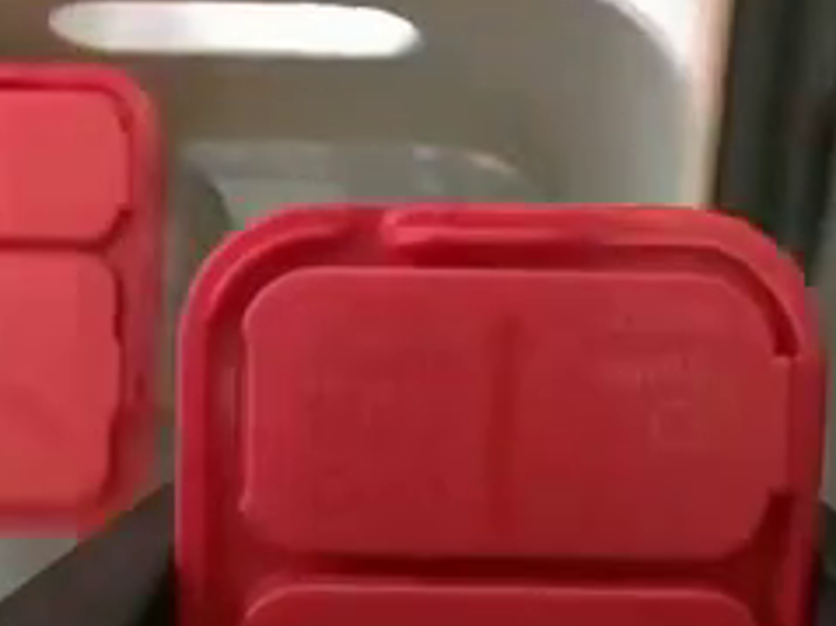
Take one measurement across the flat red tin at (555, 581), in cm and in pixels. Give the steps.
True size ~ 4.6 cm
Endpoints: (182, 579), (812, 584)
Size in the image = sqrt((812 - 182)**2 + (584 - 579)**2) = 630 px
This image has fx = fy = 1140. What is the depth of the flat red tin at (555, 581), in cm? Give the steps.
Distance from the camera = focal length * true size / size in the image = 1140 * 4.6 / 630 = 8.3 cm
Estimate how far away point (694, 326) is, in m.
0.08
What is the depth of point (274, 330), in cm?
7.9
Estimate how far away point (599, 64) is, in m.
0.17
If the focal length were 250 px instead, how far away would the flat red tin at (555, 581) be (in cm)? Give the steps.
Distance from the camera = focal length * true size / size in the image = 250 * 4.6 / 630 = 1.8 cm
